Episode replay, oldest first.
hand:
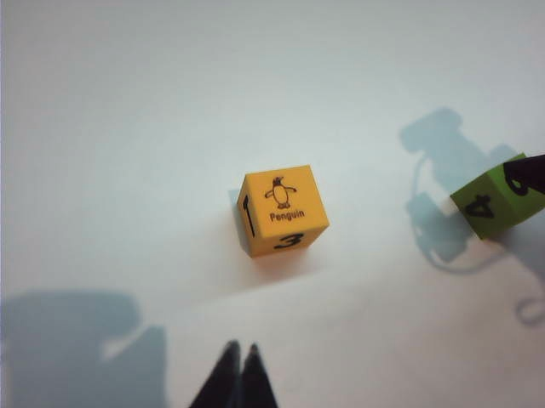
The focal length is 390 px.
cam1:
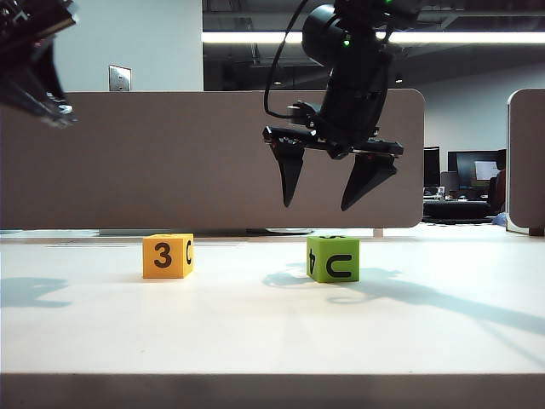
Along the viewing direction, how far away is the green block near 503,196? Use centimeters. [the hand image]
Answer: The depth is 32.7 cm.
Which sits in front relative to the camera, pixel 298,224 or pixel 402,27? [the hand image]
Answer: Pixel 298,224 is closer to the camera.
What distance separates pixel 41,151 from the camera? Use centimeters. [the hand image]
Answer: 30.3 cm from the camera.
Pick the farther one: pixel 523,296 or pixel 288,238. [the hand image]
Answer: Pixel 523,296 lies farther out.
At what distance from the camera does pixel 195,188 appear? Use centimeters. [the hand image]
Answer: Looks like 32.0 cm.
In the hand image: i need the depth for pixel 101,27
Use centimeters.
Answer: Somewhere near 36.4 cm.
